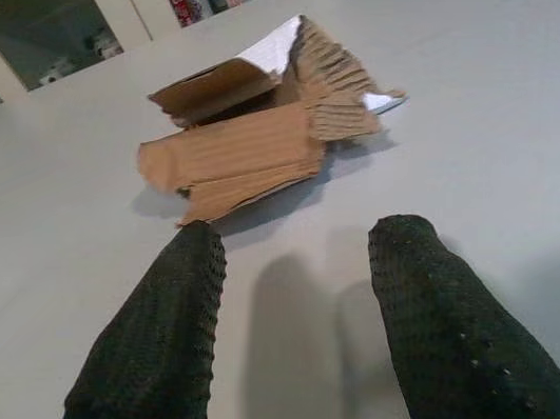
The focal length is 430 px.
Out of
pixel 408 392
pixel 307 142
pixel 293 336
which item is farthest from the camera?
pixel 307 142

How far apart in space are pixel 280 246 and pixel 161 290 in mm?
77

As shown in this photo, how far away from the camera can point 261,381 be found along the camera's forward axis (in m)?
0.107

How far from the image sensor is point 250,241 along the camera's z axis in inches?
5.95

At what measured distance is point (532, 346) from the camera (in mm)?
61

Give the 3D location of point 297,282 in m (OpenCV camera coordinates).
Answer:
(0.005, 0.022, 0.128)

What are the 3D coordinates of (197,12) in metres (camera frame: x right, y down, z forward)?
(-0.155, -0.373, 0.793)

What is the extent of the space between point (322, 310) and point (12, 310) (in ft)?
0.437

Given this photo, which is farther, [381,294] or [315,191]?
[315,191]

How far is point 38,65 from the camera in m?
0.836

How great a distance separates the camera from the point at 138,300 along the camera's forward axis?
6.9 centimetres

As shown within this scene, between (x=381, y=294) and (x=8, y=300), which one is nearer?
(x=381, y=294)

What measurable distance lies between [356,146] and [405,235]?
3.78 inches

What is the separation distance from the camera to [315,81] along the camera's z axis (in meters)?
0.187

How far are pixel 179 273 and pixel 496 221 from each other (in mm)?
92

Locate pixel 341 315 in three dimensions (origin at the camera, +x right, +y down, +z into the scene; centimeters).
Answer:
(1.6, 2.8, 11.4)

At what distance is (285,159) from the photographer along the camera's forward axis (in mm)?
161

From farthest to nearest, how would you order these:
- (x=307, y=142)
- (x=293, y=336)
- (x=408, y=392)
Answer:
(x=307, y=142), (x=293, y=336), (x=408, y=392)

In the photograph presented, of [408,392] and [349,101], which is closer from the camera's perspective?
[408,392]

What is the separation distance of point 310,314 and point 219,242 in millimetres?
37

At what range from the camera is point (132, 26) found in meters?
0.770

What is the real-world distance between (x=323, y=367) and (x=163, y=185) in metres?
0.103

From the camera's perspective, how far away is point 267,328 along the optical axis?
0.119 m
